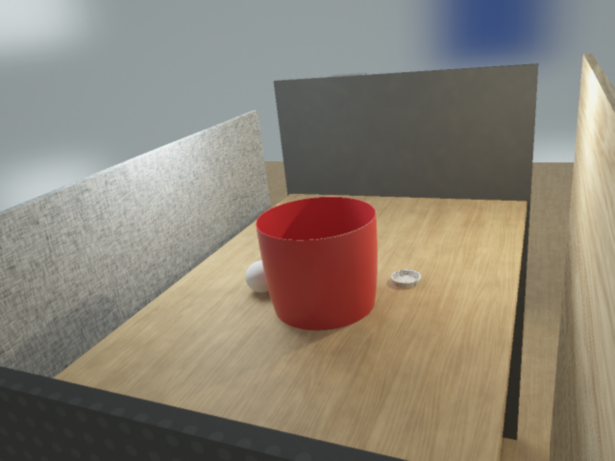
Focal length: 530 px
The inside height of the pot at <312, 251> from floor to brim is 20.0 cm.
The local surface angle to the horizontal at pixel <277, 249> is 90°.
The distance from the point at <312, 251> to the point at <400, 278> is 32.9 cm.
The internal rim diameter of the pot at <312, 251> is 24.6 cm.
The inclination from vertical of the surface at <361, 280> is 4°.
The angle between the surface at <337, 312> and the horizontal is 83°.
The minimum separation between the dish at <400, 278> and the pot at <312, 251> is 5.4 cm.
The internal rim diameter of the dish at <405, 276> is 6.0 cm.
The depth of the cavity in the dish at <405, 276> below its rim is 1.2 cm.
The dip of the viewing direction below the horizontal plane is 22°.
